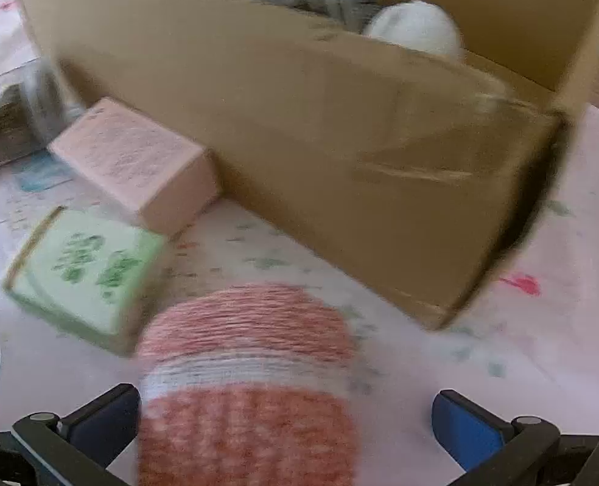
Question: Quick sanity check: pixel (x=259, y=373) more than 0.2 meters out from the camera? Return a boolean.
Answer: false

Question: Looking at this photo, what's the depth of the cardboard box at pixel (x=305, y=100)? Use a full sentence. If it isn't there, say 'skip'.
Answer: The cardboard box at pixel (x=305, y=100) appears at a camera distance of 0.121 meters.

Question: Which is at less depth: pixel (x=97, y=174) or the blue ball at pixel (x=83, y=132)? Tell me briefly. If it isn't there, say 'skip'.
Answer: skip

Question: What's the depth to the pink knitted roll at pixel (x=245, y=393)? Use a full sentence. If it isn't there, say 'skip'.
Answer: The scene depth at the pink knitted roll at pixel (x=245, y=393) is 0.109 meters.

